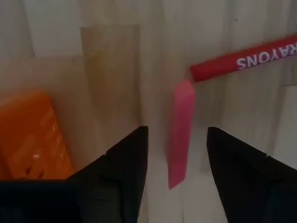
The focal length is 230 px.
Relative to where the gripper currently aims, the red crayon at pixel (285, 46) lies forty-five millimetres right and forty-four millimetres up.
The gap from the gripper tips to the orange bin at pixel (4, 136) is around seventy-two millimetres.
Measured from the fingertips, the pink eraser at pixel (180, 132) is six millimetres away.
